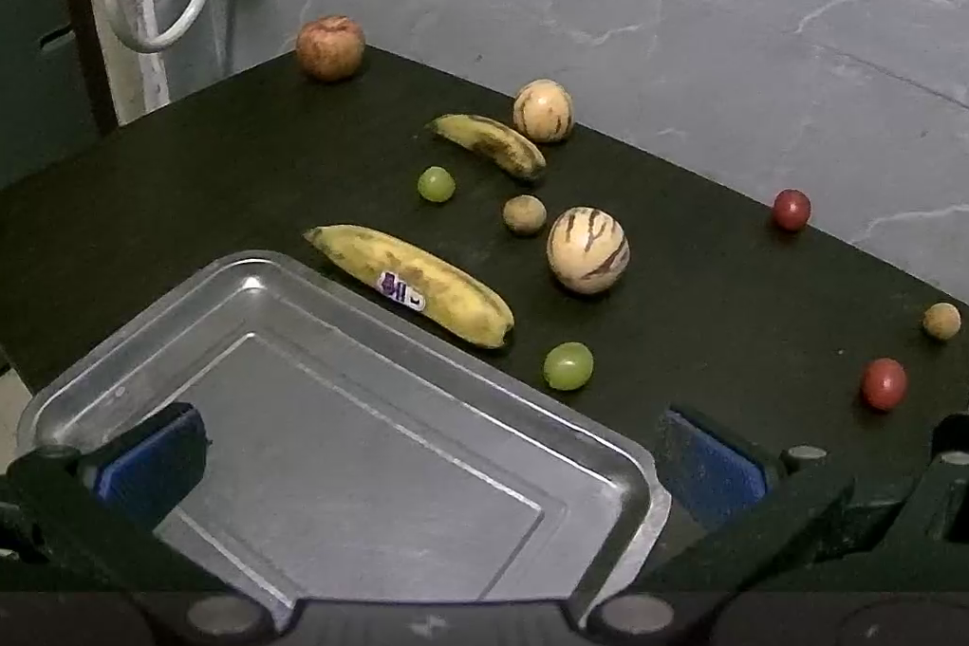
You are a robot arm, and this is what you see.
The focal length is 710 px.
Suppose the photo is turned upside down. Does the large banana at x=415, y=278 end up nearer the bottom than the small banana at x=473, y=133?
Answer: no
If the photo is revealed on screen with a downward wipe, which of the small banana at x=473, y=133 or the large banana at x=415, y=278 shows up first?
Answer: the small banana
